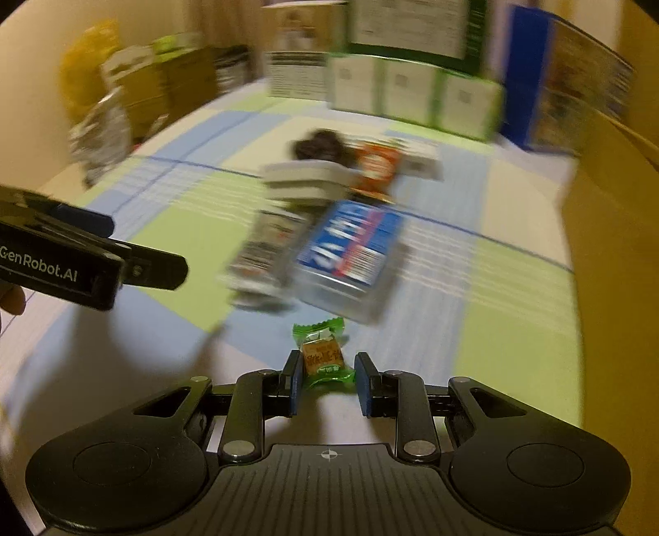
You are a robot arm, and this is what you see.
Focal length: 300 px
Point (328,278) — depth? 7.0 in
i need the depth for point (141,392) 6.2 in
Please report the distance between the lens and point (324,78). 16.6 in
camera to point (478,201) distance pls 10.8 in
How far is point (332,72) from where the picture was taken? 14.9 in
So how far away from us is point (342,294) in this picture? 7.2 in
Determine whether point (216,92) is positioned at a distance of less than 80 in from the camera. yep
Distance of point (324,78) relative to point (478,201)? 13.0 in
